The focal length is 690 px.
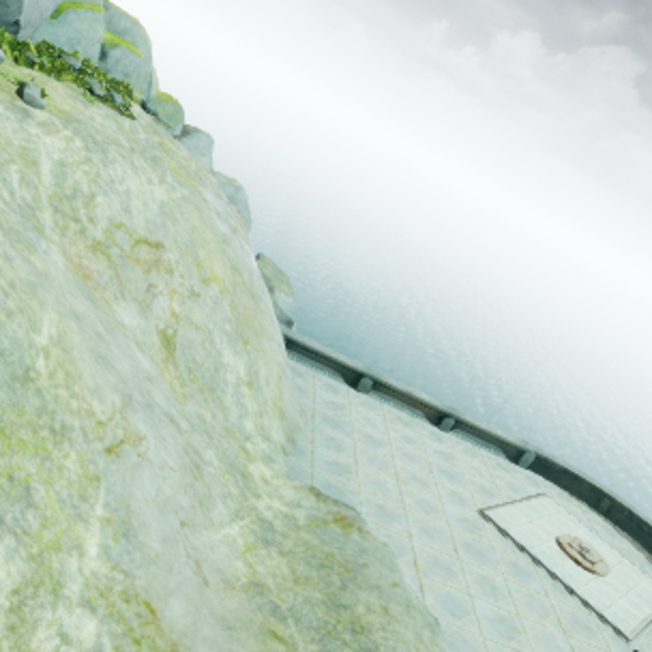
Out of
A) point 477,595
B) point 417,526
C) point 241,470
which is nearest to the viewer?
point 241,470

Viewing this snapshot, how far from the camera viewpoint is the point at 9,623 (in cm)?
819

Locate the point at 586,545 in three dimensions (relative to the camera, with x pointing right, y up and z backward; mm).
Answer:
(8699, -7379, -21983)

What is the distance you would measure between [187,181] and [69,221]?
22.5ft

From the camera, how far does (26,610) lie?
844cm

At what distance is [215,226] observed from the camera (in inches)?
825

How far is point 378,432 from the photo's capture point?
2356 cm

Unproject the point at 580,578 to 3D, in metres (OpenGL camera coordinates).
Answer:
(7.87, -7.83, -20.25)

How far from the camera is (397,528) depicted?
1793cm

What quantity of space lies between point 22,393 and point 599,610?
16.8 metres

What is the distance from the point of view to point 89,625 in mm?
8985

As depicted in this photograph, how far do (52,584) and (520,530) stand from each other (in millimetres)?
16257

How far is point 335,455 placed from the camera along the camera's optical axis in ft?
66.4

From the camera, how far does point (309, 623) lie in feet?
39.2

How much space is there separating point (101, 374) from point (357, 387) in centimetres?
1519

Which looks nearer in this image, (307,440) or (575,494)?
(307,440)

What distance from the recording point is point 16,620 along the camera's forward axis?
8266 mm

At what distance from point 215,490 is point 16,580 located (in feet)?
17.5

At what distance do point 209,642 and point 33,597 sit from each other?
295 centimetres

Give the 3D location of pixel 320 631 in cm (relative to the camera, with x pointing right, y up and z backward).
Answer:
(-9, -560, -1186)

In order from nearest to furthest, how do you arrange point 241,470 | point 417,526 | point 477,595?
point 241,470, point 477,595, point 417,526

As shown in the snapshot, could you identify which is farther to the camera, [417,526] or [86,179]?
[417,526]

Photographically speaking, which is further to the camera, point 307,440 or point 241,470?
point 307,440
